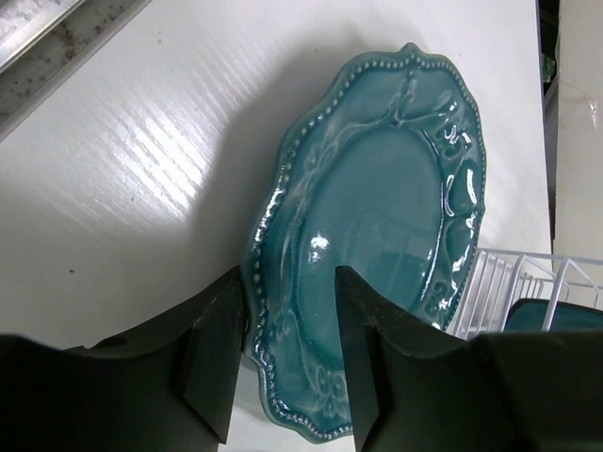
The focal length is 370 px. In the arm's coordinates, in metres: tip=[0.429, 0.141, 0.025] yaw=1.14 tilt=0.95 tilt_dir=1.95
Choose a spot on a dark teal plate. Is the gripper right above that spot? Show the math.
Dark teal plate: at (378, 192)
Spot straight below the gripper: (289, 271)
Error right in the image: about 0.059 m
Error up in the image: about 0.026 m
Image right, in the arm's axes = (cos(yaw), sin(yaw)) = (cos(1.14), sin(1.14)) = (0.418, 0.909)
Image up, in the arm's axes = (-sin(yaw), cos(yaw)) = (-0.909, 0.418)
Move = error right * image right + error up * image up = 0.059 * (0.418, 0.909) + 0.026 * (-0.909, 0.418) = (0.001, 0.064) m
Goal = tip + move = (0.429, 0.141) + (0.001, 0.064) = (0.430, 0.205) m
Length of the move = sqrt(0.001^2 + 0.064^2) = 0.064 m
Lined up (within 0.02 m)? 0.064 >= 0.02, so no
